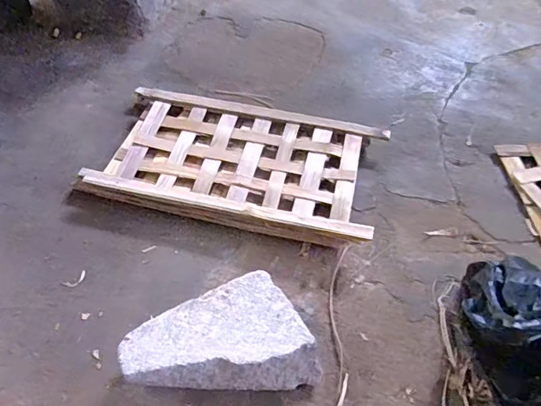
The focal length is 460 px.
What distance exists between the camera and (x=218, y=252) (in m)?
0.636

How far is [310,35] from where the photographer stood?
3.253ft

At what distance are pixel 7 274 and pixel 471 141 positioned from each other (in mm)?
751

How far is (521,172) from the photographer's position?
744mm

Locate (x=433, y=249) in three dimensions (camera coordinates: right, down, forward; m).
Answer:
(0.229, 0.065, 0.663)

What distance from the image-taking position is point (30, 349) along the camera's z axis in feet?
1.787

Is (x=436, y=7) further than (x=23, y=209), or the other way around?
(x=436, y=7)

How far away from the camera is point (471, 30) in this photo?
1.018 meters

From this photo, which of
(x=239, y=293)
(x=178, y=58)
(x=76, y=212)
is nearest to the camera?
(x=239, y=293)

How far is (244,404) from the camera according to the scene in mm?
515

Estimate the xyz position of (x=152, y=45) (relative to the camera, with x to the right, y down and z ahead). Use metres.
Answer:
(-0.245, -0.327, 0.932)

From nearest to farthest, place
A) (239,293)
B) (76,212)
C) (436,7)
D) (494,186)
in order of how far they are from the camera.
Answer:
(239,293) < (76,212) < (494,186) < (436,7)

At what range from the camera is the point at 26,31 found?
928mm

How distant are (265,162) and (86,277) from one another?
12.16 inches

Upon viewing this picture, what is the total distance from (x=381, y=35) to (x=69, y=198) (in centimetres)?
73.3

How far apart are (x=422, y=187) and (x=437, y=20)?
51.0cm

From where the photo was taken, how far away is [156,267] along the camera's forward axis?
0.627 meters

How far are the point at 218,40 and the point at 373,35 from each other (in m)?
0.333

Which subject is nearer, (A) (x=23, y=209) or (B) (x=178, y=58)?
(A) (x=23, y=209)

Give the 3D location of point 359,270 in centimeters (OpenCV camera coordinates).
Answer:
(12.0, 9.3, 63.4)

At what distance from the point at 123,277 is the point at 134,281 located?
1.7cm

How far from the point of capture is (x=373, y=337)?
57.9 cm
